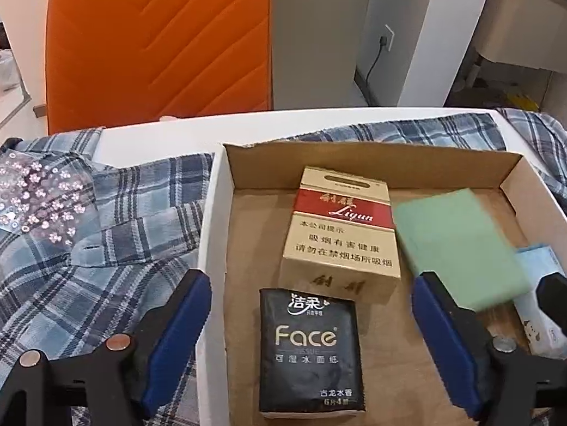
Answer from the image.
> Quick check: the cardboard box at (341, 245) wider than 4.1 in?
Nope.
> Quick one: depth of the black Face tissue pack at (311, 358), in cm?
13.7 cm.
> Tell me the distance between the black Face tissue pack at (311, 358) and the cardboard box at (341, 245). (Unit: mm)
56 mm.
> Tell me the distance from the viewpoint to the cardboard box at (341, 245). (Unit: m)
0.161 m.
